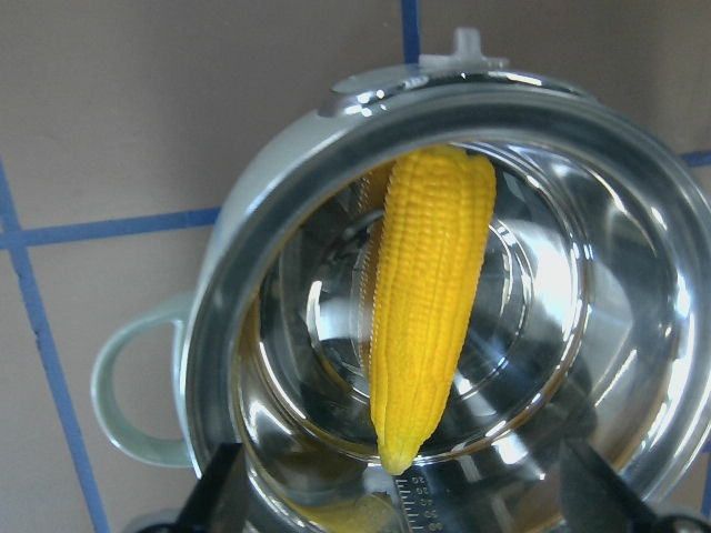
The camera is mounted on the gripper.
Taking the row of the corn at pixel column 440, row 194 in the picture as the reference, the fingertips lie below it.
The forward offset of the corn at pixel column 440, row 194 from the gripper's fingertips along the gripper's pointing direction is 7 cm.
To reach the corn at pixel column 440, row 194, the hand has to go right.
